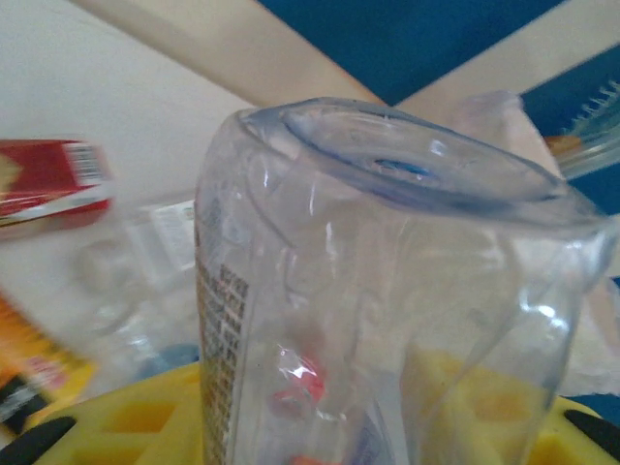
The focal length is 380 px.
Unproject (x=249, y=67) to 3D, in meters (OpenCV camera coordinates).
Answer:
(-0.081, -0.219, 0.504)

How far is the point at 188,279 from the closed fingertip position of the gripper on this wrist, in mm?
267

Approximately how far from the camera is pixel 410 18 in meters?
0.452

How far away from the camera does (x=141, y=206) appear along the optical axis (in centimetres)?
32.5

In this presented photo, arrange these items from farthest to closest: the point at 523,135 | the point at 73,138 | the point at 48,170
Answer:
the point at 523,135 > the point at 73,138 > the point at 48,170

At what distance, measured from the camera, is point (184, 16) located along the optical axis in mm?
431

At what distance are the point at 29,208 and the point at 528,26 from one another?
1.851ft

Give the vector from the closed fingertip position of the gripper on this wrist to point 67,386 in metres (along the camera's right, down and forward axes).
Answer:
(-0.156, 0.063, 0.145)

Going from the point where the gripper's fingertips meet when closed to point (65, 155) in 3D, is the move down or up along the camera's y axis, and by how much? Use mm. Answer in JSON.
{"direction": "up", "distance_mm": 91}

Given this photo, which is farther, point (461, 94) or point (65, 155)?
point (461, 94)

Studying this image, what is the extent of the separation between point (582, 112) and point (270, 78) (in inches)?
20.60

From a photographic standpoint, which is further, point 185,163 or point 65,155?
point 185,163

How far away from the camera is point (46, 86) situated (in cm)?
35.1

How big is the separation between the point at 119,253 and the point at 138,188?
0.334 feet

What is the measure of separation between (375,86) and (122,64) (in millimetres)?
330

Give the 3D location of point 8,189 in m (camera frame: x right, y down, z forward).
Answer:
(-0.199, -0.028, 0.248)

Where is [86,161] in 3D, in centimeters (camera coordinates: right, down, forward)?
(-17.2, -5.4, 29.0)

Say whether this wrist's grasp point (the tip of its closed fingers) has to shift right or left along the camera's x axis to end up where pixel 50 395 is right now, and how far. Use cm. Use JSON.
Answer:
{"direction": "left", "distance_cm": 16.1}

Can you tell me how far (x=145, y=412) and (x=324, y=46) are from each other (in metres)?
0.492

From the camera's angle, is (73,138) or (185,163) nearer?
(73,138)

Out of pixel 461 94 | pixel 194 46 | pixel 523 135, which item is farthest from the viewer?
pixel 461 94

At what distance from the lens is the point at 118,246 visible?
1.011ft

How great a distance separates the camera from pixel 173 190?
41.3 centimetres

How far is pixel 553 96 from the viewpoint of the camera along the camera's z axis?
0.590 metres

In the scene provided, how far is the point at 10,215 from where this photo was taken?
0.825 feet

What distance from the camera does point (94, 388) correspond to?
25.8cm

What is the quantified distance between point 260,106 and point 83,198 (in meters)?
0.346
